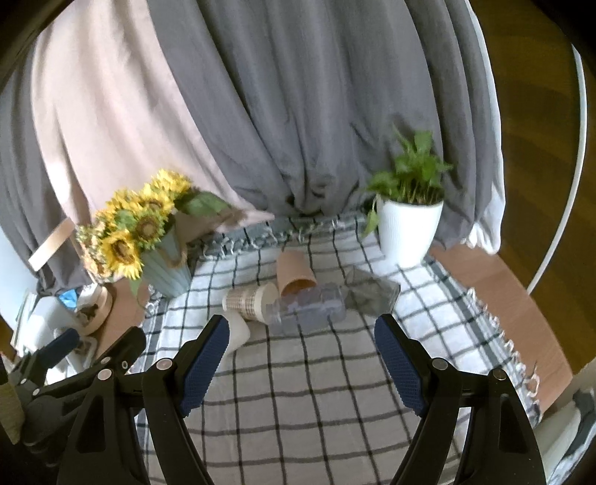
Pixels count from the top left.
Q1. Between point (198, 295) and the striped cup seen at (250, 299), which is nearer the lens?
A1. The striped cup seen at (250, 299) is closest.

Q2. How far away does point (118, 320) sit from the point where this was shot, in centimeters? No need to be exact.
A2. I'd estimate 45 cm.

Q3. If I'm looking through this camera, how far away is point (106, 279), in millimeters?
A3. About 571 mm from the camera.

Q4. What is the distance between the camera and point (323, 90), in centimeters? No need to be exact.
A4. Looks like 34 cm.

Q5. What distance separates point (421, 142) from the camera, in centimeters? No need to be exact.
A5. About 35 cm from the camera.

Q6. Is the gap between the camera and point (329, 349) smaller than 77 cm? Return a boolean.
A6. true

